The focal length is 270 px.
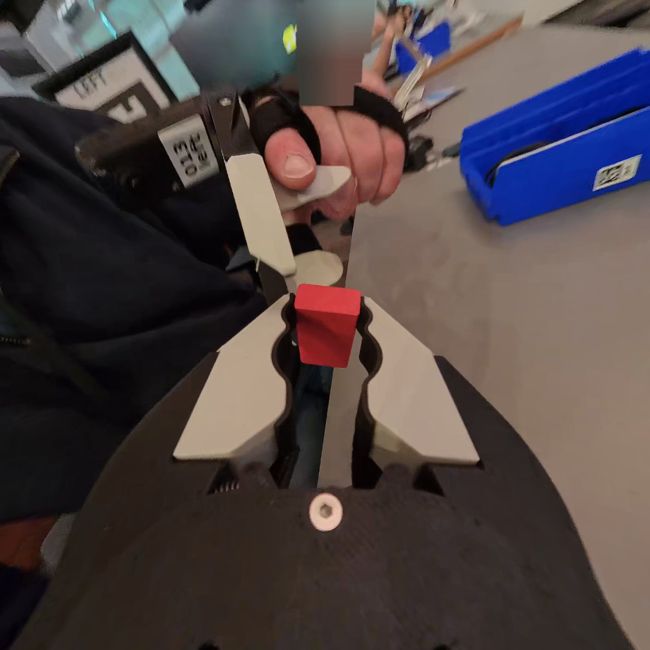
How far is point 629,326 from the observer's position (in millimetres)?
265

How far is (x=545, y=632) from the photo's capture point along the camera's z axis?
3.8 centimetres

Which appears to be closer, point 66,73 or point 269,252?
point 269,252

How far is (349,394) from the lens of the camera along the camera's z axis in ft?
1.18

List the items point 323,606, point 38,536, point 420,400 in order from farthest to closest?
1. point 38,536
2. point 420,400
3. point 323,606

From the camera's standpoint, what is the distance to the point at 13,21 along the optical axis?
357.6cm

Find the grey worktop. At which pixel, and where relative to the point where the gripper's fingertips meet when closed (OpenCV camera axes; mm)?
(492, 316), offset (208, 5, 187)

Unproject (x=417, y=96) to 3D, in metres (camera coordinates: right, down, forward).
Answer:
(0.434, -1.070, 1.278)

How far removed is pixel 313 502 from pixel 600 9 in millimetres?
5352

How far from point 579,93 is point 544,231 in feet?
0.89

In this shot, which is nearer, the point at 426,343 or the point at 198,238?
the point at 426,343

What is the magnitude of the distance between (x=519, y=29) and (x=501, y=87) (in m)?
0.78

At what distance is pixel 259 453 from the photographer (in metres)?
0.07

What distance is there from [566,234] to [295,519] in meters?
0.49

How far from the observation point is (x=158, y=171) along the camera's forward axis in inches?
7.21

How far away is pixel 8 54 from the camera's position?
3400 mm

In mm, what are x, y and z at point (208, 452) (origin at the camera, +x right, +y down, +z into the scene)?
(-27, 30, 63)

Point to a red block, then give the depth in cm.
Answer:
(325, 327), 13.3 cm

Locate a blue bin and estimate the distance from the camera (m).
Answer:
[562, 147], 0.340 m

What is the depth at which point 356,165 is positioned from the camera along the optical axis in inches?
6.75
